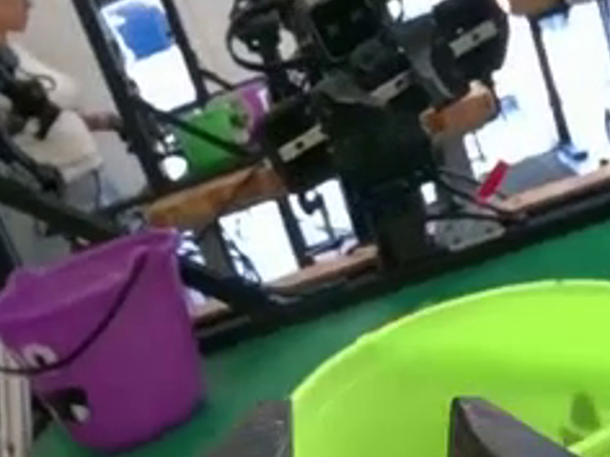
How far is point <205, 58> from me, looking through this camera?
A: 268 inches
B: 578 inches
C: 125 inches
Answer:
C
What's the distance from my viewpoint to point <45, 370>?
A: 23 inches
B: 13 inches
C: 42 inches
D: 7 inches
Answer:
A
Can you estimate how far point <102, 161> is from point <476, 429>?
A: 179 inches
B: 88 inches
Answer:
B
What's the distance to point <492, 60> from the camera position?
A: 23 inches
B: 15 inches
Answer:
A
